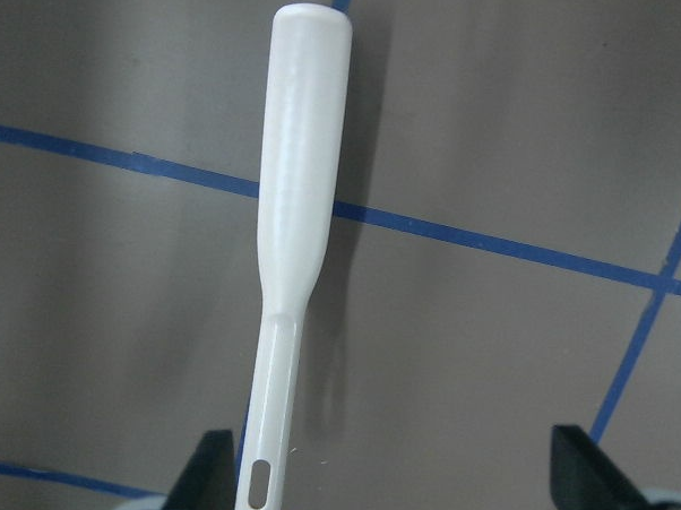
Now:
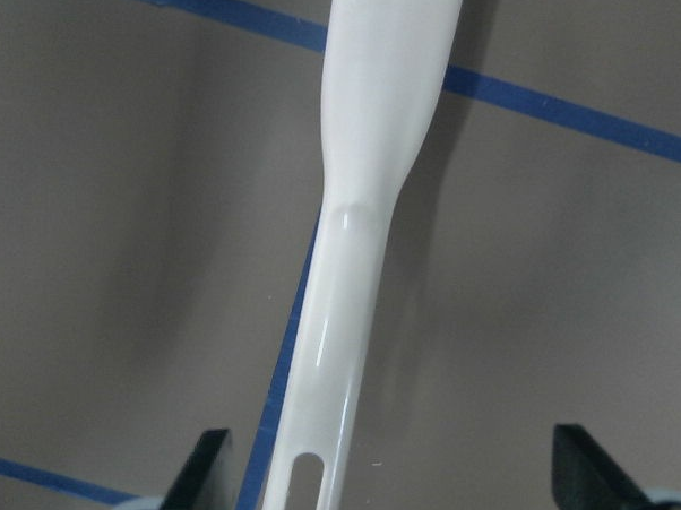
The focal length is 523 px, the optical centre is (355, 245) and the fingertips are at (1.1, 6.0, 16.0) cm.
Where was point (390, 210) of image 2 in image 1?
[303, 313]
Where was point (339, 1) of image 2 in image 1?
[264, 186]
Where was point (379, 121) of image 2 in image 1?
[291, 263]
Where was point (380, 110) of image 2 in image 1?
[291, 256]
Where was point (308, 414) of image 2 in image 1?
[259, 437]
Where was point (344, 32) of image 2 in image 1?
[267, 205]
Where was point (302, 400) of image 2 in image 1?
[255, 429]
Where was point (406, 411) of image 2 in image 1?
[340, 424]
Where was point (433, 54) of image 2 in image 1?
[321, 217]
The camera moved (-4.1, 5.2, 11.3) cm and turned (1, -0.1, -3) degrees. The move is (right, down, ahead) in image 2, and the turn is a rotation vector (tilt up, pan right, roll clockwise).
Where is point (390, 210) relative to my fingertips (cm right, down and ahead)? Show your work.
Match in image 1: (303, 313)
Lens distortion: small
With the camera's turn undone = (303, 313) rotated by (-1, 0.1, 3) degrees = (300, 319)
Parallax in y = 319 − 210 = 109 px
Pixels from centre = 319 − 245 = 74 px
Depth = (focal length × move down − pixels from centre × move ahead) / parallax = (523 × 5.2 − 74 × 11.3) / 109 = (2719.6 − 836.2) / 109 = 1883.4 / 109 = 17.3 cm
Right of the camera = (x − centre x) × depth / focal length = (390 − 355) × 17.3 / 523 = 1.2 cm
Down from the camera = (y − centre y) × depth / focal length = (210 − 245) × 17.3 / 523 = -1.2 cm
From the fingertips = (right, down, depth) − fingertips = (1.2, -1.2, 17.3) − (1.1, 6.0, 16.0) = (0.1, -7.2, 1.3) cm
Would closing now pinch that exact spot? no
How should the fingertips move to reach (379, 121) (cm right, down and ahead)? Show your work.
Match in image 1: (291, 263)
Lens distortion: small
With the camera's turn undone = (291, 263) rotated by (-1, 0.1, 3) degrees = (291, 269)
Parallax in y = 269 − 121 = 148 px
Pixels from centre = 269 − 245 = 24 px
Depth = (focal length × move down − pixels from centre × move ahead) / parallax = (523 × 5.2 − 24 × 11.3) / 148 = (2719.6 − 271.2) / 148 = 2448.4 / 148 = 16.5 cm
Right of the camera = (x − centre x) × depth / focal length = (379 − 355) × 16.5 / 523 = 0.8 cm
Down from the camera = (y − centre y) × depth / focal length = (121 − 245) × 16.5 / 523 = -3.9 cm
From the fingertips = (right, down, depth) − fingertips = (0.8, -3.9, 16.5) − (1.1, 6.0, 16.0) = (-0.3, -9.9, 0.5) cm
Would closing now pinch that exact spot? no
